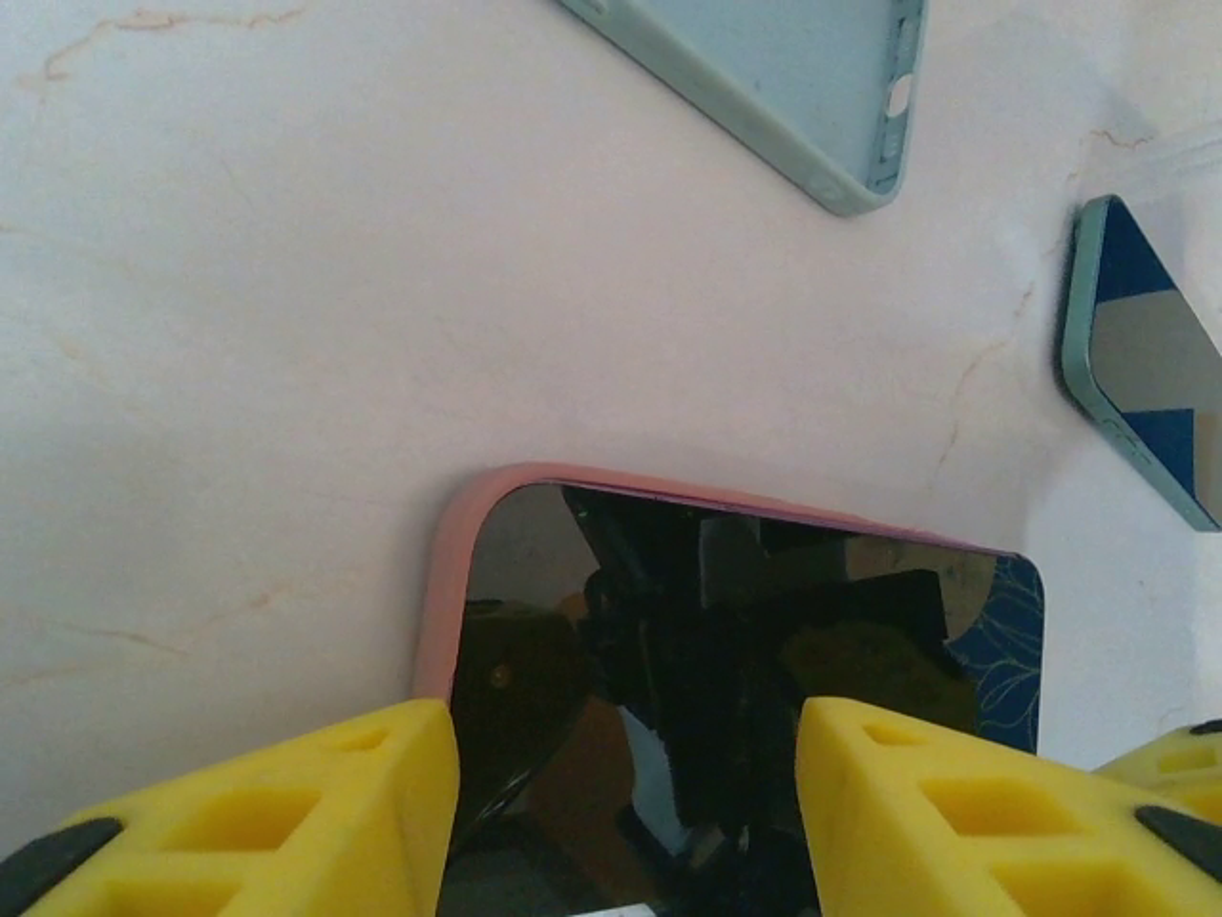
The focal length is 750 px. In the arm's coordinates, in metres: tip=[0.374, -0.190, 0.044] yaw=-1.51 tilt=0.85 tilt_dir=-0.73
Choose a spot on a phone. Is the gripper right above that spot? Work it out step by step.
Phone: pixel (1138, 354)
Spot straight below the gripper: (572, 720)
Error right in the picture ≈ 0.228 m
Error up in the picture ≈ 0.082 m
Picture right, in the arm's axes = (cos(yaw), sin(yaw)) = (cos(-1.51), sin(-1.51)) = (0.061, -0.998)
Picture up, in the arm's axes = (-sin(yaw), cos(yaw)) = (0.998, 0.061)
Move = error right × picture right + error up × picture up = 0.228 × (0.061, -0.998) + 0.082 × (0.998, 0.061) = (0.096, -0.223) m
Target = tip + move = (0.374, -0.190) + (0.096, -0.223) = (0.470, -0.413) m
Length of the move = √(0.096² + (-0.223)²) = 0.243 m
Lined up (within 0.02 m)? 0.243 ≥ 0.02, so no
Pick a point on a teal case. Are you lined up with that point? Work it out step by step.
Teal case: pixel (808, 81)
Spot straight below the gripper: (572, 720)
Error right in the picture ≈ 0.068 m
Error up in the picture ≈ 0.122 m
Picture right, in the arm's axes = (cos(yaw), sin(yaw)) = (cos(-1.51), sin(-1.51)) = (0.061, -0.998)
Picture up, in the arm's axes = (-sin(yaw), cos(yaw)) = (0.998, 0.061)
Move = error right × picture right + error up × picture up = 0.068 × (0.061, -0.998) + 0.122 × (0.998, 0.061) = (0.126, -0.060) m
Target = tip + move = (0.374, -0.190) + (0.126, -0.060) = (0.500, -0.250) m
Length of the move = √(0.126² + (-0.060)²) = 0.140 m
Lined up (within 0.02 m)? 0.140 ≥ 0.02, so no
